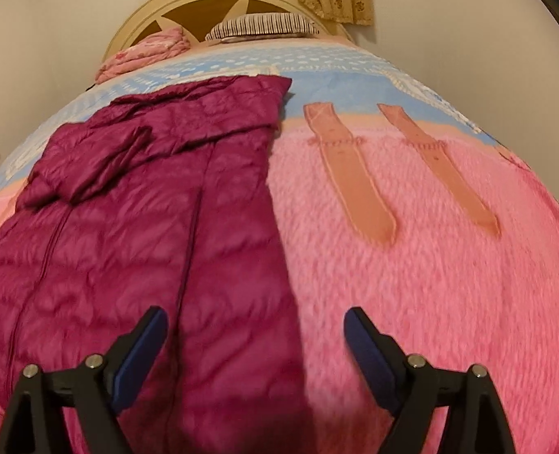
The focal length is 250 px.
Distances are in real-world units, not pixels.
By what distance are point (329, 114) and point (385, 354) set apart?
0.32 metres

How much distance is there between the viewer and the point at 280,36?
1.10 meters

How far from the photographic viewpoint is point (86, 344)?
0.10m

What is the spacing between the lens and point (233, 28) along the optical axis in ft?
3.55

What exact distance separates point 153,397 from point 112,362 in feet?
0.15

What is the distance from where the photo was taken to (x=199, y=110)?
0.30 m

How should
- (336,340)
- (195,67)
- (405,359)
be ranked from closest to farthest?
(405,359)
(336,340)
(195,67)

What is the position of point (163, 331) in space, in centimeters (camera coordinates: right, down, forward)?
(-5.0, 4.6, 9.4)

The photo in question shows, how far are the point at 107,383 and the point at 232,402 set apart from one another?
0.05 m

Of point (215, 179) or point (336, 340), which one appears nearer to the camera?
point (336, 340)

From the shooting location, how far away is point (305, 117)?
1.035ft

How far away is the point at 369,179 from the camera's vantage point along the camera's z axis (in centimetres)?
21.0

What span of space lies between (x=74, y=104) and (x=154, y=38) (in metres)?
0.72

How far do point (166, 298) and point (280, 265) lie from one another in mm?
66

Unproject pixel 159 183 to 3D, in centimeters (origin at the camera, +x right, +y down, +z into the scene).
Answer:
(-10.3, -3.9, 19.7)

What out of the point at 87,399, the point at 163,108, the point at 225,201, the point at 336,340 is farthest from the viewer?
the point at 163,108

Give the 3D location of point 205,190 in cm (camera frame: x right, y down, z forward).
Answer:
(-5.7, -2.9, 18.8)

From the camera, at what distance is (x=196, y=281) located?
0.419 ft

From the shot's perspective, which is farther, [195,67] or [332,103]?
[195,67]

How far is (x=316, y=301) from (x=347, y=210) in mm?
78

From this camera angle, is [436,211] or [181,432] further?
[436,211]

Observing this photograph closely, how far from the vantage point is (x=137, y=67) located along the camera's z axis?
1.02 m

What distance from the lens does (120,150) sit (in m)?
0.21
